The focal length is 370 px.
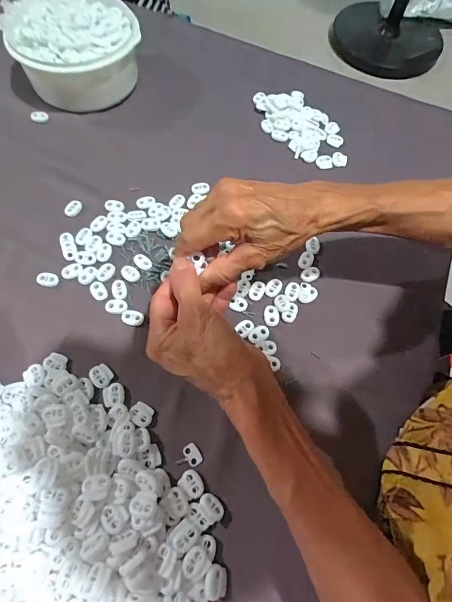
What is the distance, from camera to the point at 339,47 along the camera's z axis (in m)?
1.36

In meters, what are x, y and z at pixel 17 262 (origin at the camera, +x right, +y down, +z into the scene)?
(-0.226, -0.042, 0.394)

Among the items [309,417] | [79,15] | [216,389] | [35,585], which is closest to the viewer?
[216,389]

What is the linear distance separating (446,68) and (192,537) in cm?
183.0

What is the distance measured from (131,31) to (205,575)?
591 mm

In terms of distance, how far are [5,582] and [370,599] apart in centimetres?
24.8

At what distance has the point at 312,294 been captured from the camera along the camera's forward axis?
39.9 centimetres

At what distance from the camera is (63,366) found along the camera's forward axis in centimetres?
34.9

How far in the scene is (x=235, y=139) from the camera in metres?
0.56

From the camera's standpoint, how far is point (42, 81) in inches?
17.66

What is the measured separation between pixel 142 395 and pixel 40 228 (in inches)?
8.81

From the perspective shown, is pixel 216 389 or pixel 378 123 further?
pixel 378 123

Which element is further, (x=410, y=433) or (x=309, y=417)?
(x=309, y=417)

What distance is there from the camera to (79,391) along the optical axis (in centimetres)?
33.9

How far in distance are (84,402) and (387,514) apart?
26.6cm

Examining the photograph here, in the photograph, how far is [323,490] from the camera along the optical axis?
0.791 feet

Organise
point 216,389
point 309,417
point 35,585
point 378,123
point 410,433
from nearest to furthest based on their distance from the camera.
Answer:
point 216,389, point 35,585, point 410,433, point 309,417, point 378,123

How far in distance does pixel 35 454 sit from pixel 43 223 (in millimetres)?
247

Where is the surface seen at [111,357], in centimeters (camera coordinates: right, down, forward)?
(-11.2, 5.5, 36.1)

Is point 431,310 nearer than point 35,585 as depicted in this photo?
No

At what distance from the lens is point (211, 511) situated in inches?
12.09

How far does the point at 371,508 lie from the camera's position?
0.31 metres

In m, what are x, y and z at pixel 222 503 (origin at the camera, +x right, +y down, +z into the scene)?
(-0.003, 0.170, 0.316)
